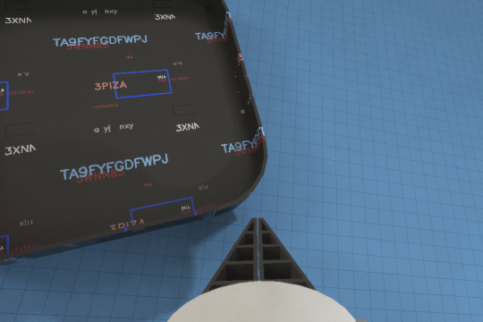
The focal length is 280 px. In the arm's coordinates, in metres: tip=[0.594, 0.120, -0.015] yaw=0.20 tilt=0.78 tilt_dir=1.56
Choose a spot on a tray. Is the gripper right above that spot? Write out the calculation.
Tray: at (106, 122)
Going straight down, the gripper lands at: (251, 230)
Offset right in the picture ~ -0.108 m
Offset up in the picture ~ 0.078 m
Picture right, in the arm's axes = (cos(yaw), sin(yaw)) = (cos(0.20), sin(0.20)) = (0.980, 0.199)
Picture up, in the arm's axes = (-sin(yaw), cos(yaw)) = (-0.199, 0.980)
Move = offset right * picture right + offset up * picture up = -0.108 * (0.980, 0.199) + 0.078 * (-0.199, 0.980) = (-0.121, 0.055) m
New position = tip + move = (0.594, 0.120) + (-0.121, 0.055) = (0.473, 0.175) m
Length of the move = sqrt((-0.121)**2 + 0.055**2) = 0.133 m
Lined up (within 0.02 m)? 0.133 >= 0.02, so no
